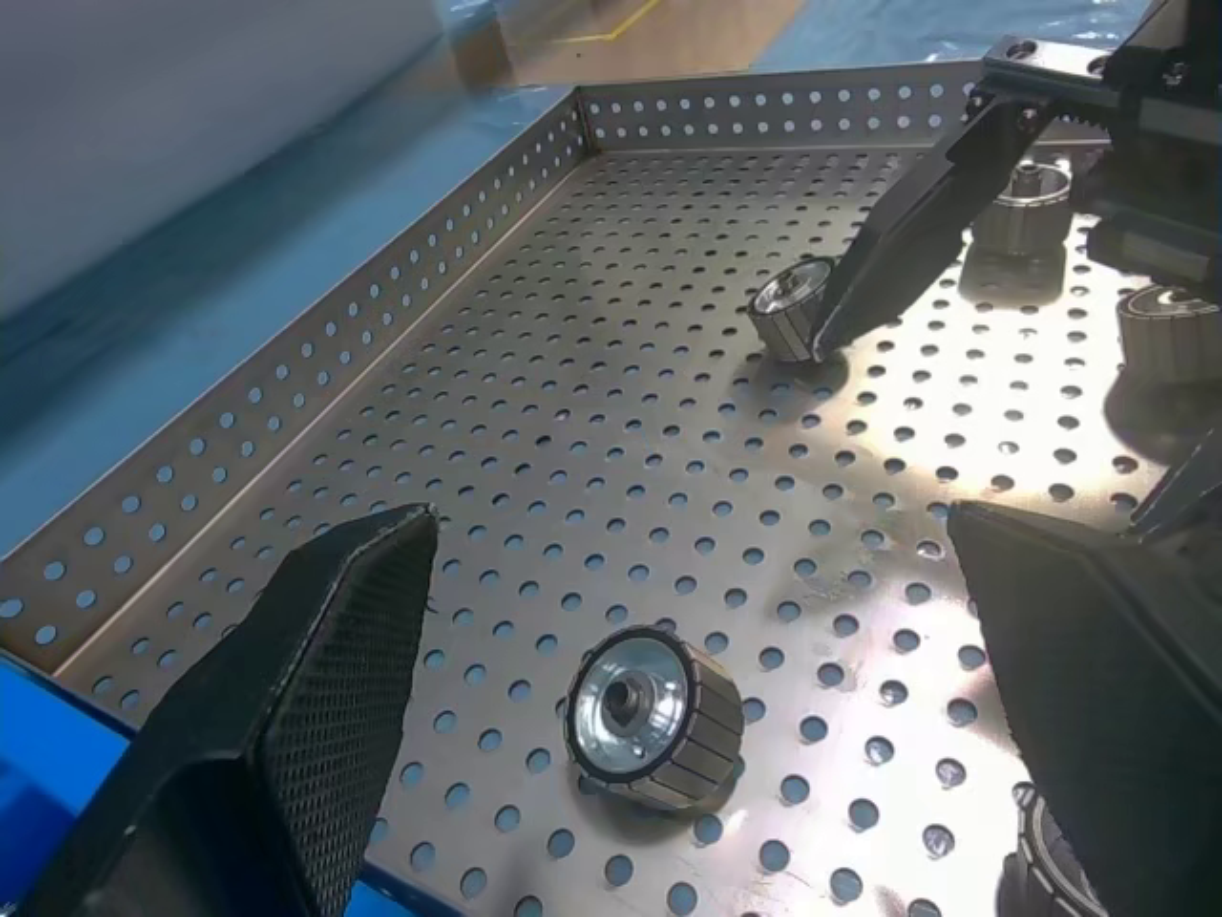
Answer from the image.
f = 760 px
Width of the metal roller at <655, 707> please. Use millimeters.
around 40 mm

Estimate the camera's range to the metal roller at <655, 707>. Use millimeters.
around 164 mm

